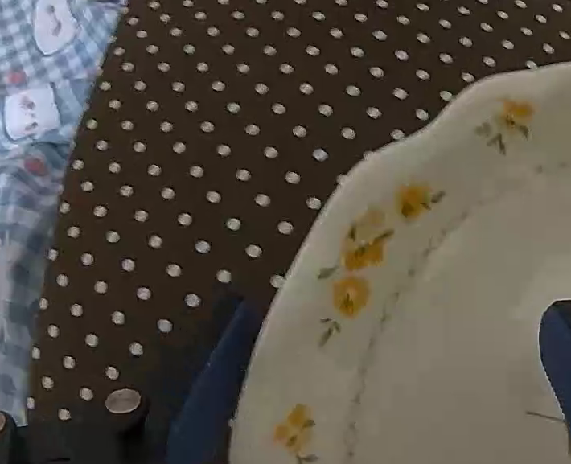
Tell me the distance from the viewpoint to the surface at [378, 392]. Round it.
Its depth is about 12 cm.
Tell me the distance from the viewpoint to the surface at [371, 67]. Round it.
Its depth is about 16 cm.
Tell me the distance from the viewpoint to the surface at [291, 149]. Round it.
Its depth is about 16 cm.
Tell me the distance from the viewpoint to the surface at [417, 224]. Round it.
Its depth is about 12 cm.
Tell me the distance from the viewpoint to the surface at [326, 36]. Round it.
Its depth is about 17 cm.
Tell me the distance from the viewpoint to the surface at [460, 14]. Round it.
Its depth is about 17 cm.
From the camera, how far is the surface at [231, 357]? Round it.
Roughly 10 cm.
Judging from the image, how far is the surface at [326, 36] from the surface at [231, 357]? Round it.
My estimate is 12 cm.
